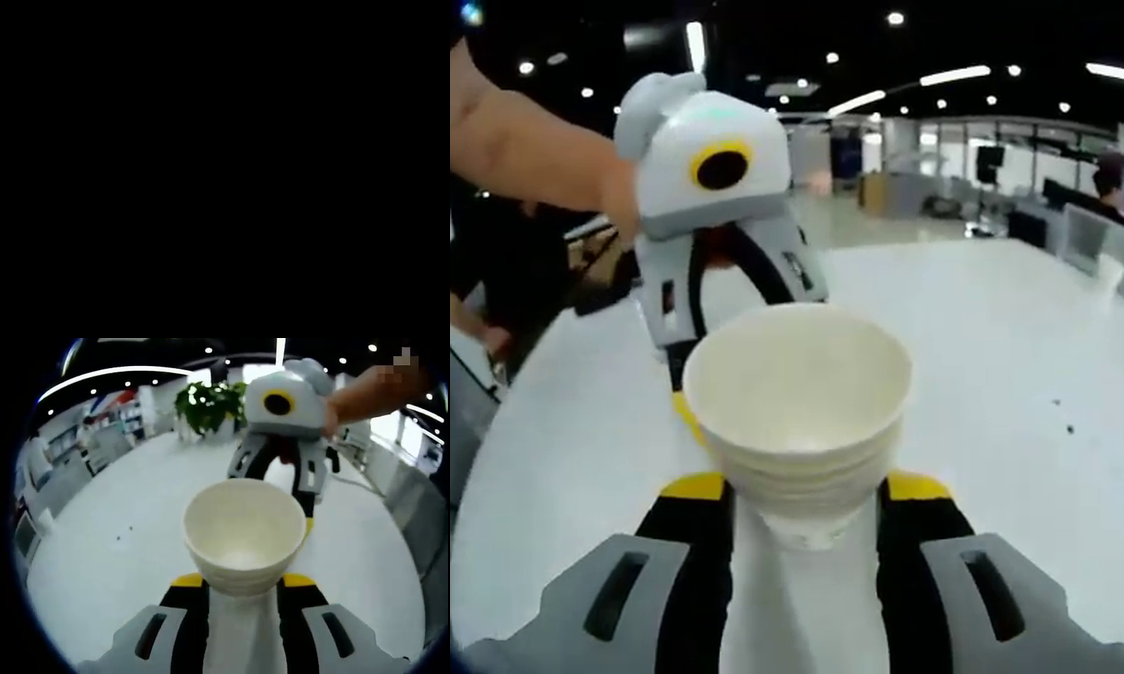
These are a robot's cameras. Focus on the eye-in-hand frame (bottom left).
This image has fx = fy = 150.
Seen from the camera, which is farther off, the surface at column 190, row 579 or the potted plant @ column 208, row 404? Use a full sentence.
From the camera's viewpoint, the farther of the surface at column 190, row 579 and the potted plant @ column 208, row 404 is the potted plant @ column 208, row 404.
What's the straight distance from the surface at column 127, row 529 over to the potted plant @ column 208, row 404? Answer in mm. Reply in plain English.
Straight-line distance, the surface at column 127, row 529 to the potted plant @ column 208, row 404: 503 mm.
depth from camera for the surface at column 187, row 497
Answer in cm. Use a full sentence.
The surface at column 187, row 497 appears at a camera distance of 29.1 cm.
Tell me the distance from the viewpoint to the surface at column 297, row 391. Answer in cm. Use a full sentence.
The range from the camera to the surface at column 297, row 391 is 8.8 cm.
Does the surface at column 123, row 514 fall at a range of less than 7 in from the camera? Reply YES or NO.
NO.
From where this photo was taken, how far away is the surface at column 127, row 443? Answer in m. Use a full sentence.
The surface at column 127, row 443 sits 1.136 m from the camera.
